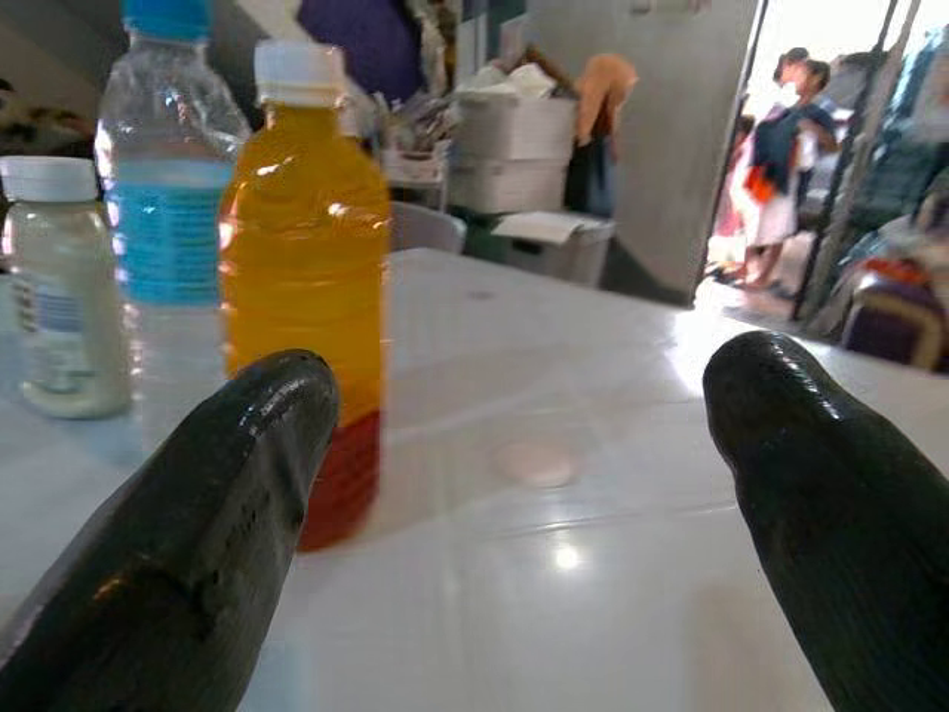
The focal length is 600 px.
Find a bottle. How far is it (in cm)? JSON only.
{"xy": [304, 208], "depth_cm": 20.9}
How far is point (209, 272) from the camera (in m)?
0.252
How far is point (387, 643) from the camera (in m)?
0.221
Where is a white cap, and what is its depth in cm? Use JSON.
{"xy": [40, 178], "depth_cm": 29.9}
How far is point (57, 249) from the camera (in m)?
0.307
